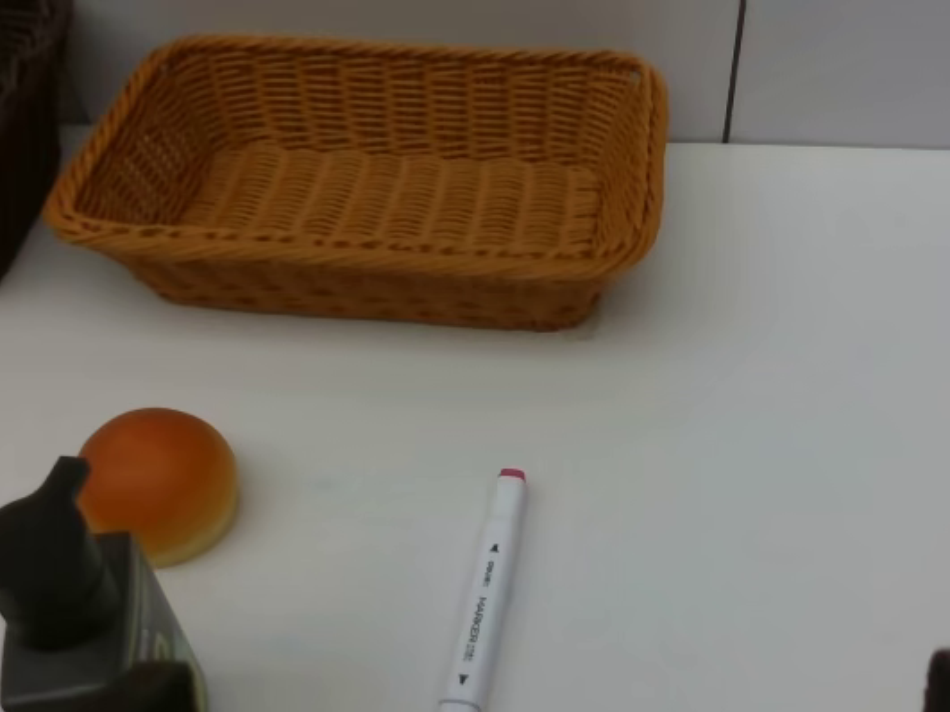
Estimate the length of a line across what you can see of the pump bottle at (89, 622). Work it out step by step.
True span ≈ 5.5 cm
Edge pixels: (2, 664), (160, 589)
Apparent span = √((160 − 2)² + (664 − 589)²) = 175 px
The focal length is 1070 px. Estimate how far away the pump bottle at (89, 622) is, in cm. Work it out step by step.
Distance from the camera = focal length × true span ÷ apparent span = 1070 × 5.5 ÷ 175 = 33.6 cm
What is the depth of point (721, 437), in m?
0.505
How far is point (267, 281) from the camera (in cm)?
53.0
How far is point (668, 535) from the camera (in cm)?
46.7
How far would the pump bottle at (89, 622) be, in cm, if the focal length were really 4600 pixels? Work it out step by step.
Distance from the camera = focal length × true span ÷ apparent span = 4600 × 5.5 ÷ 175 = 144.6 cm
